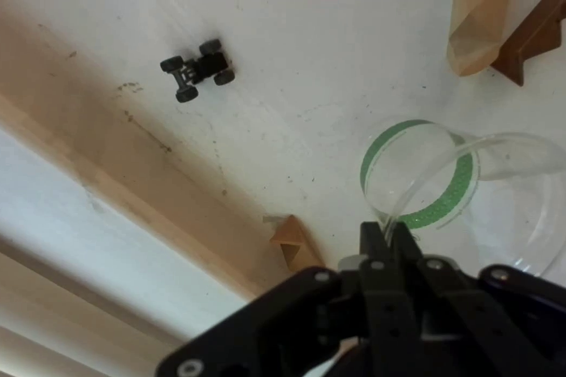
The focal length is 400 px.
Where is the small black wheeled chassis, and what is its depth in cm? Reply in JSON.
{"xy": [200, 69], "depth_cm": 24.2}
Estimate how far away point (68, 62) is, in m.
0.240
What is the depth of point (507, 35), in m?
0.260
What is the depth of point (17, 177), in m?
0.195
